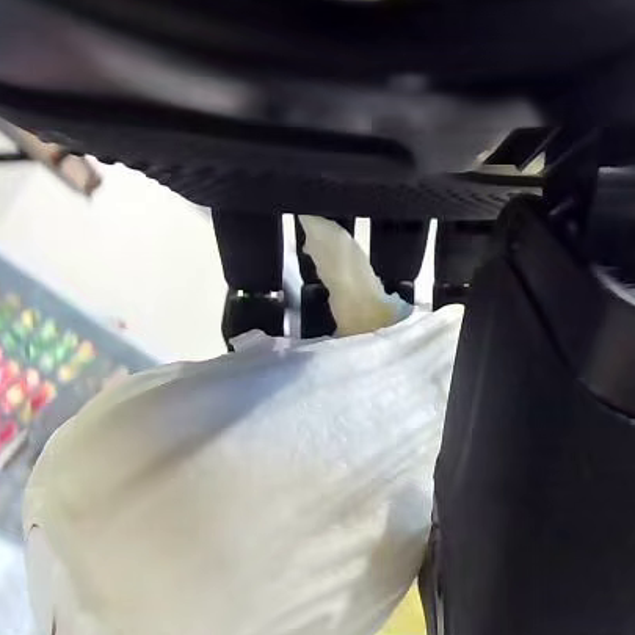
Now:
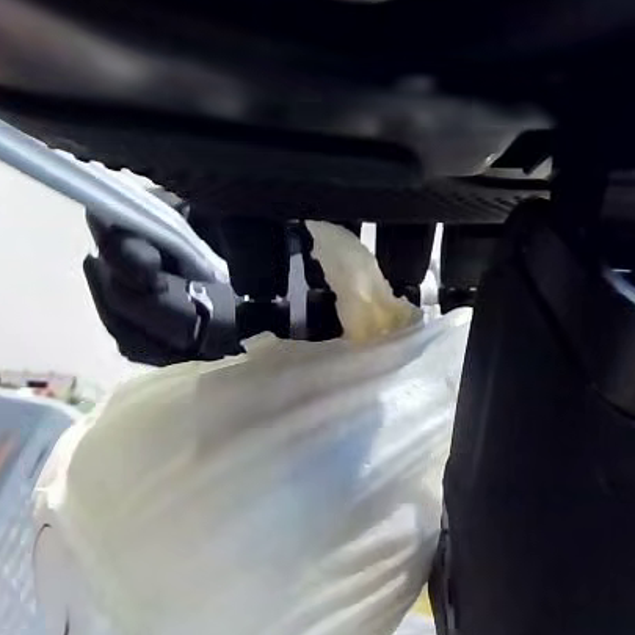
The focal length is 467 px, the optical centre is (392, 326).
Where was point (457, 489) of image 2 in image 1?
on the gripper
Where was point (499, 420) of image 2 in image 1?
on the gripper
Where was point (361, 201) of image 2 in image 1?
on the gripper
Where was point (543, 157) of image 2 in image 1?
on the gripper
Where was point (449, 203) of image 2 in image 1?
on the gripper
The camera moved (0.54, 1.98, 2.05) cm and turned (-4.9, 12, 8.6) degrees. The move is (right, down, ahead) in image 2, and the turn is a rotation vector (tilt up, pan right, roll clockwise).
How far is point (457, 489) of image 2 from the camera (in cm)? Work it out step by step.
Same point in image 1: it moves with the camera, so can't triangulate
Depth ≈ 7.5 cm
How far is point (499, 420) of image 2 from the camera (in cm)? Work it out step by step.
Same point in image 1: it moves with the camera, so can't triangulate
Depth ≈ 6.2 cm
